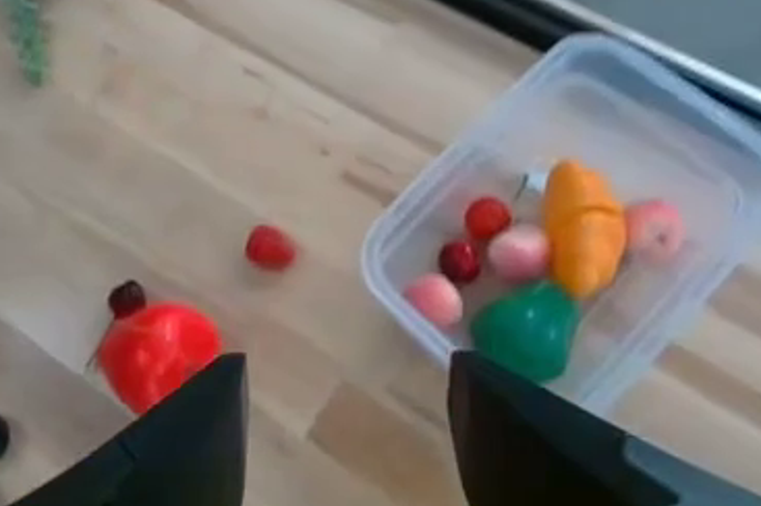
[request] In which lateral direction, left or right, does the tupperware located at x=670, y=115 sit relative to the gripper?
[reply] right
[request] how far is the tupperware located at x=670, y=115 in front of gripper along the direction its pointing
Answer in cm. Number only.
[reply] 22.4
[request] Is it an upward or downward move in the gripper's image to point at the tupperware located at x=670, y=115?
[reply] up
